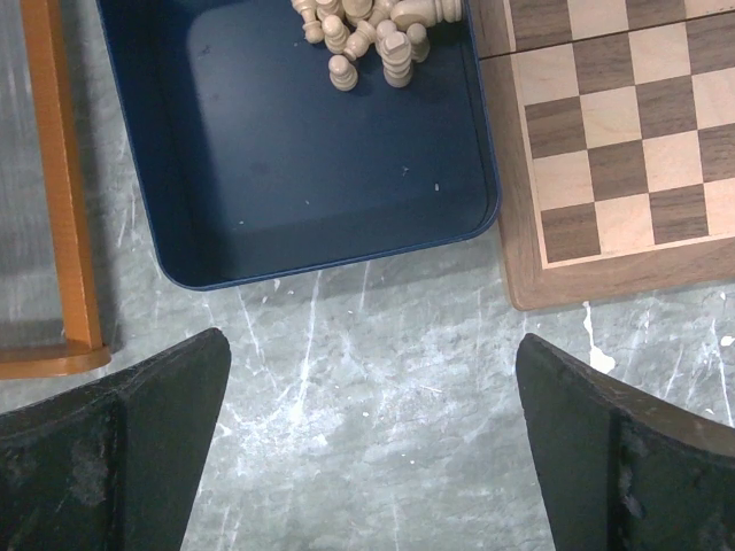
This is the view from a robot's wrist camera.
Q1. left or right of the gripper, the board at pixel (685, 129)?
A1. right

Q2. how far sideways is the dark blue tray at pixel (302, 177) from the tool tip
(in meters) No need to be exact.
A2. left 0.05m

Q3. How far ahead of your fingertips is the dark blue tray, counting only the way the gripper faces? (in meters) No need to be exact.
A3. ~0.16m

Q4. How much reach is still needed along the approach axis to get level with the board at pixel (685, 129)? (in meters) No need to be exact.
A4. ~0.16m

